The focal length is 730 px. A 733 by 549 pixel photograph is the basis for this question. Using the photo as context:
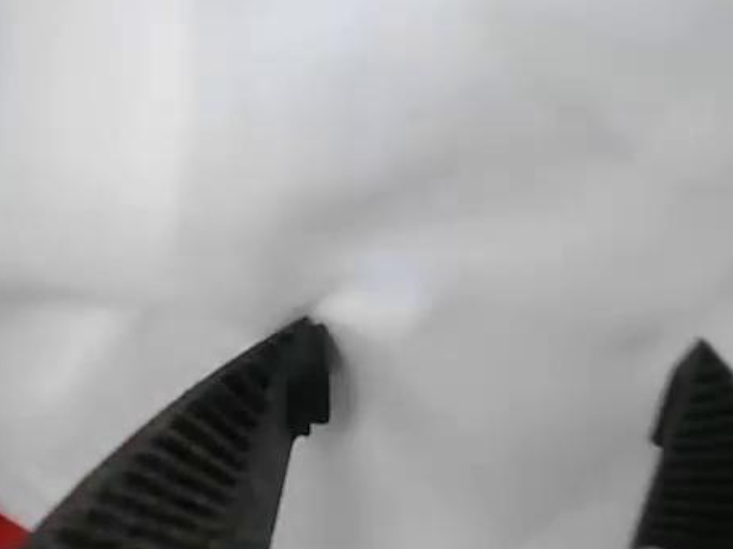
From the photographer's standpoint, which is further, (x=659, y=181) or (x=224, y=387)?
(x=659, y=181)

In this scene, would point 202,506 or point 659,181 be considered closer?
point 202,506

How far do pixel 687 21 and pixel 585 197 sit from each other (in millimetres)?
40

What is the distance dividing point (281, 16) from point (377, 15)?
20 millimetres

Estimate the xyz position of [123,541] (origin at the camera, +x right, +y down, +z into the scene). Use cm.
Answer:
(-2.7, 3.0, 8.4)

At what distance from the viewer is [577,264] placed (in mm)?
150

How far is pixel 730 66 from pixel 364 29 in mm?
74

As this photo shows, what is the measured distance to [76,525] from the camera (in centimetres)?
8.5

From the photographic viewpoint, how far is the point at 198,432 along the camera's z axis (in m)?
0.103

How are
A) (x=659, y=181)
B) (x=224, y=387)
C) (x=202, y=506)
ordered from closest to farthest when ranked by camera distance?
(x=202, y=506)
(x=224, y=387)
(x=659, y=181)

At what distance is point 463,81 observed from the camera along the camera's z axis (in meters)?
0.147

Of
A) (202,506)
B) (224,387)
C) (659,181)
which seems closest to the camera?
(202,506)

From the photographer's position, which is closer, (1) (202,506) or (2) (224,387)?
(1) (202,506)

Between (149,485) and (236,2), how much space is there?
9.8 cm

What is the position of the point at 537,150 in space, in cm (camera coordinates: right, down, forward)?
(3.5, -2.6, 15.0)

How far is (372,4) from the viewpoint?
0.146 m

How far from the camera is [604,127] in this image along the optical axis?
15.0 centimetres

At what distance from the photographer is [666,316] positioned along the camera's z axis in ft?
0.503

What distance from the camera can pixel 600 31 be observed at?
0.478 feet

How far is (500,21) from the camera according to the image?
0.146 metres

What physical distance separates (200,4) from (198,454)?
93 millimetres

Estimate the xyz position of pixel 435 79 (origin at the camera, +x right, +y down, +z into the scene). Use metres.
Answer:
(0.014, -0.039, 0.147)
